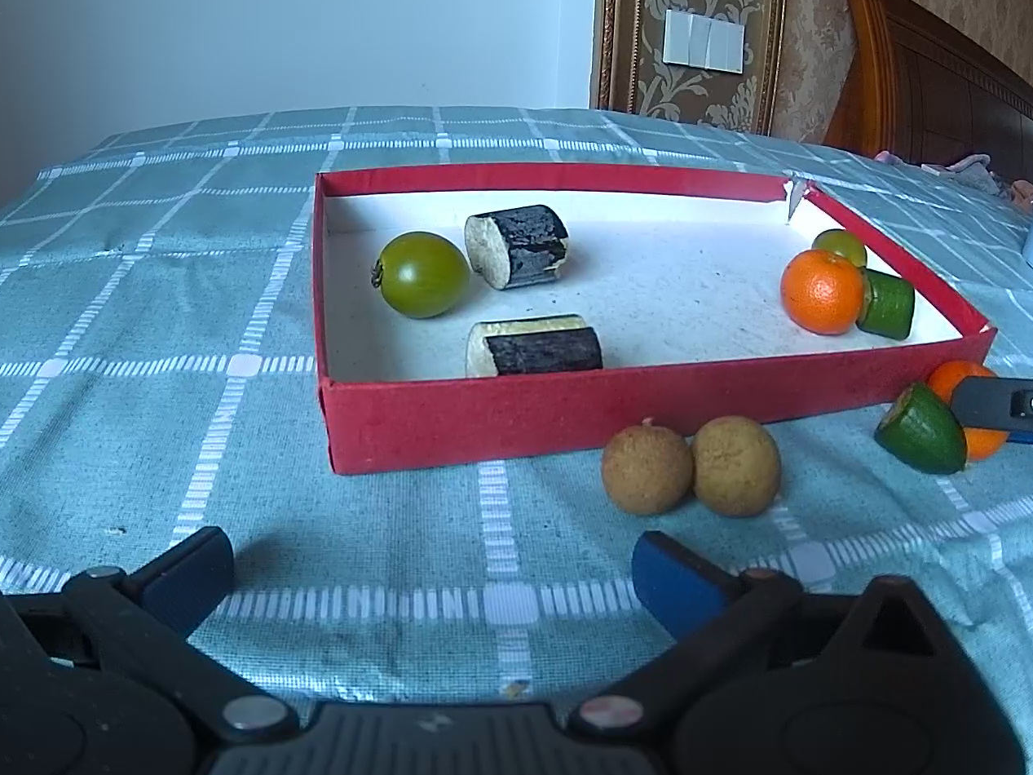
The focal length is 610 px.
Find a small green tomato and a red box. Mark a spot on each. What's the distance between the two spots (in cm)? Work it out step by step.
Small green tomato: at (421, 272), depth ~ 22.0 cm
Red box: at (703, 243), depth ~ 31.0 cm
Gap in the image plane ~ 16.0 cm
Depth gap = 31.0 - 22.0 = 9.0 cm
Straight-line distance = sqrt(gap in the image plane**2 + depth gap**2) = sqrt(16.0**2 + 9.0**2) = 18.4 cm
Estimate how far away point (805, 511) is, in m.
0.160
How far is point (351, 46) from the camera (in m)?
0.722
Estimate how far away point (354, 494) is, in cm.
16.9
